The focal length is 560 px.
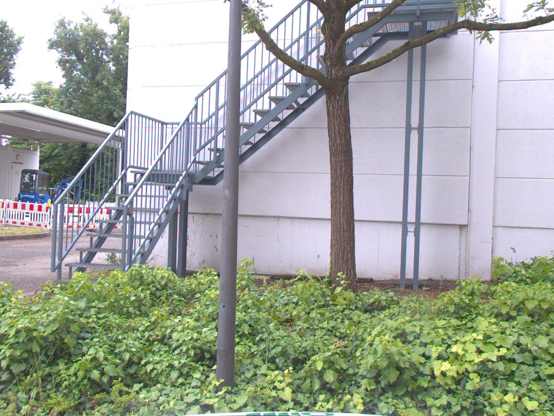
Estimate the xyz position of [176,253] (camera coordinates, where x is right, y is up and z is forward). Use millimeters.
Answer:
(-1759, -765, 9729)

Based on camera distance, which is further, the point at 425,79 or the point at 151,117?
the point at 151,117

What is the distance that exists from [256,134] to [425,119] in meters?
2.63

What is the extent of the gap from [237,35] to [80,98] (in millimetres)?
35279

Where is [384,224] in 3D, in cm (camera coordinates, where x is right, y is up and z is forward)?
(183, -26, 957)

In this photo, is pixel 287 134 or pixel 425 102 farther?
pixel 287 134

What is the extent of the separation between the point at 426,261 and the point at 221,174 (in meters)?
3.88

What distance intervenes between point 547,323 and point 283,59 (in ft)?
10.1

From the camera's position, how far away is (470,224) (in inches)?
363

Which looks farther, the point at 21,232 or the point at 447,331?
the point at 21,232

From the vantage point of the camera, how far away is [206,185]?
1015cm

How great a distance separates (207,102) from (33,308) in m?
6.40

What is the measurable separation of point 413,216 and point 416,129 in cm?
142

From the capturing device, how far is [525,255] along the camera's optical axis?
915 centimetres

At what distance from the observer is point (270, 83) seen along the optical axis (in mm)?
10037

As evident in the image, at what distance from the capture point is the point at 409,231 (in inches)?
342

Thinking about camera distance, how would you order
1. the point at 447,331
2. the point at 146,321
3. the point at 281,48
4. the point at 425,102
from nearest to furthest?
the point at 447,331
the point at 146,321
the point at 281,48
the point at 425,102

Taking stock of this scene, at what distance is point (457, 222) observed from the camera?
30.3 ft

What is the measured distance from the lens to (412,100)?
31.0 feet

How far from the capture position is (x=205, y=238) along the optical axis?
10428mm

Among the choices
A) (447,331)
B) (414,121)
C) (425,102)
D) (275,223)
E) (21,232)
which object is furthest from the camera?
(21,232)

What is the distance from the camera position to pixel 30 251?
48.9ft

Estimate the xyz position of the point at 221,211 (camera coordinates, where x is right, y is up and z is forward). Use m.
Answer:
(-1.03, -0.07, 10.30)
